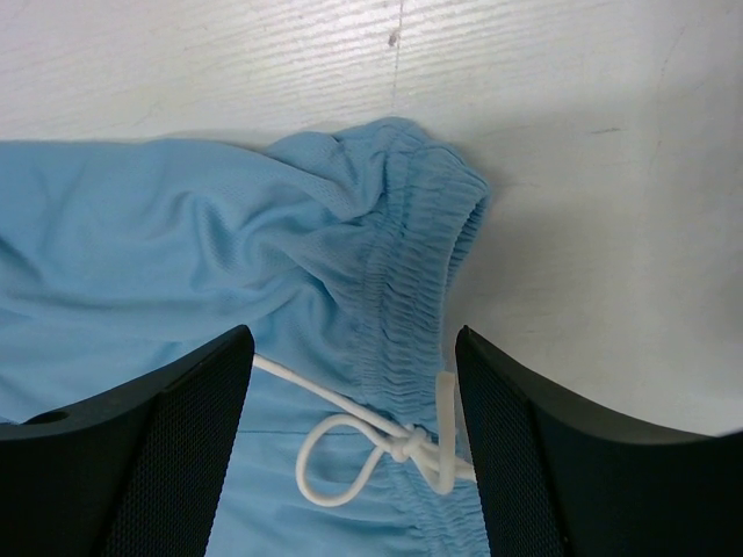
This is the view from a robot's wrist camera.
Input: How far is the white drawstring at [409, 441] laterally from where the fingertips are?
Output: Should be 2.5 centimetres right.
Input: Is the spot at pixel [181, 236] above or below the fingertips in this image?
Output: In the image, the spot at pixel [181, 236] is above the fingertips.
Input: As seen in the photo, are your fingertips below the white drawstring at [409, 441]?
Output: No.
